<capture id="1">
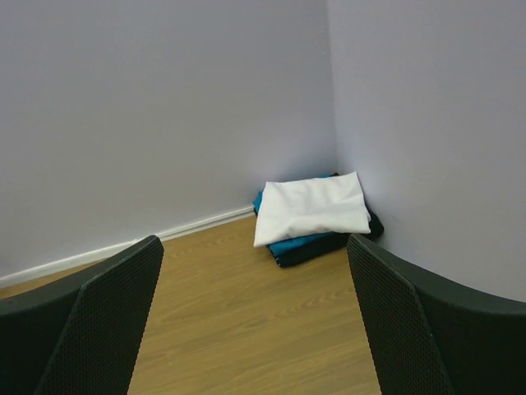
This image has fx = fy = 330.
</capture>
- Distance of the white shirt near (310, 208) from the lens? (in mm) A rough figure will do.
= 700
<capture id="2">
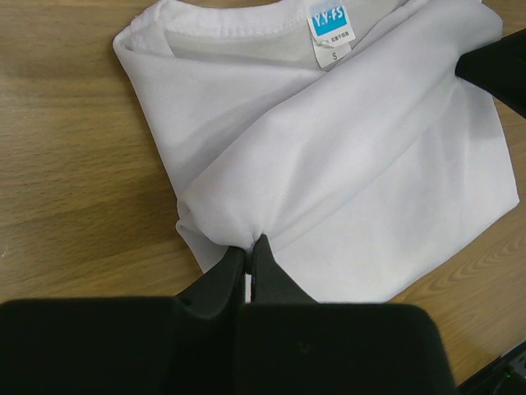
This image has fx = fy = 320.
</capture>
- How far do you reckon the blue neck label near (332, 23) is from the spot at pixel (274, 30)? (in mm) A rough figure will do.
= 36
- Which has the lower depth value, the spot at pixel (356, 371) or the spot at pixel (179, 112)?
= spot at pixel (356, 371)
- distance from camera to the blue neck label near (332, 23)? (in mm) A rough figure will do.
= 171
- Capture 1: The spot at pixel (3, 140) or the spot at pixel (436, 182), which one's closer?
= spot at pixel (436, 182)
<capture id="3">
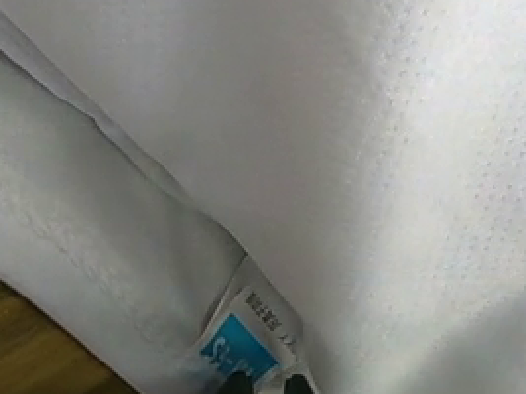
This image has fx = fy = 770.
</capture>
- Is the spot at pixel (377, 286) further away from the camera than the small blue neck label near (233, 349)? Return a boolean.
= false
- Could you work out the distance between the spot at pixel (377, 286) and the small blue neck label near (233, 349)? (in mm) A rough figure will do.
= 39
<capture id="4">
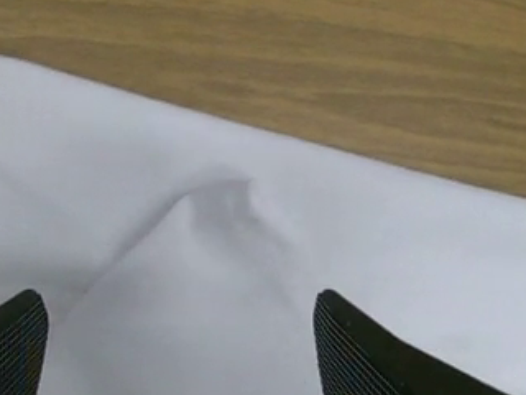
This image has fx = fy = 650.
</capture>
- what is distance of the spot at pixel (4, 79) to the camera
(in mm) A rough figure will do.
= 208
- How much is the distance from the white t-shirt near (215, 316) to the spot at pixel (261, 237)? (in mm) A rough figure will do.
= 33
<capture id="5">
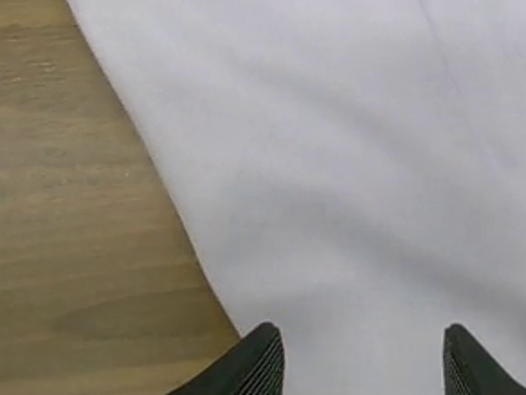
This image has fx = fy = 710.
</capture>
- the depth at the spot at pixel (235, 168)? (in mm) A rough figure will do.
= 202
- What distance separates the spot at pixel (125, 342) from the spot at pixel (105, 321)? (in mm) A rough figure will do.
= 8
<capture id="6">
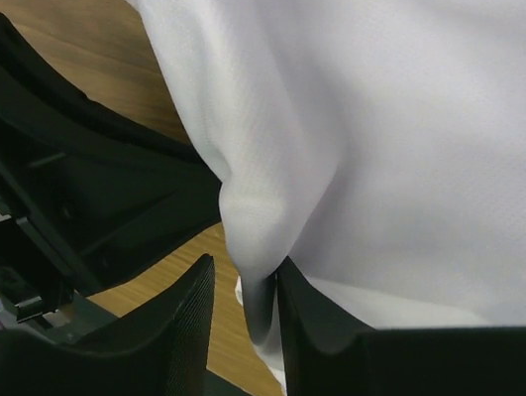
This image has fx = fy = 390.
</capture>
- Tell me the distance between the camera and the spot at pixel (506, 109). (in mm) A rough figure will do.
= 130
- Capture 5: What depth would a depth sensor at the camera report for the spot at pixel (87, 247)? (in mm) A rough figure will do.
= 205
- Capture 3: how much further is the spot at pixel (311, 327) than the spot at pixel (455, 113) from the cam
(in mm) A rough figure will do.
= 27
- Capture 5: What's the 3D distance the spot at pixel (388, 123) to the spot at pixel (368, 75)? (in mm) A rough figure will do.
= 15
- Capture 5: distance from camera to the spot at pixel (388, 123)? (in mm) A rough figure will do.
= 202
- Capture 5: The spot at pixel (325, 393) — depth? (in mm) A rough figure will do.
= 207
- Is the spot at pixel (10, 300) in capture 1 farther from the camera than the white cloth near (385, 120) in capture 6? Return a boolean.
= false
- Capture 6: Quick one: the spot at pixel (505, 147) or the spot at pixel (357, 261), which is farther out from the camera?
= spot at pixel (357, 261)
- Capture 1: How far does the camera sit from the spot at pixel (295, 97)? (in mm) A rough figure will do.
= 728
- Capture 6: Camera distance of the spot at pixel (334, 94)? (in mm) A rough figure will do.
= 153
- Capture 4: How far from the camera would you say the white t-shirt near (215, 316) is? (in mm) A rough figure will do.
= 228
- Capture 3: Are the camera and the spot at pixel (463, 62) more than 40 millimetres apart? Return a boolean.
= true
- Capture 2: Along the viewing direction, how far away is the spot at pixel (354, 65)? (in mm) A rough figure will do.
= 173
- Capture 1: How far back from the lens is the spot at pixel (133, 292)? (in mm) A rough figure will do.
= 118
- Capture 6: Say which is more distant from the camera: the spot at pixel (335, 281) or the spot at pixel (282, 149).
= spot at pixel (335, 281)
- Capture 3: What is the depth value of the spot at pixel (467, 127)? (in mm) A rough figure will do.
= 101
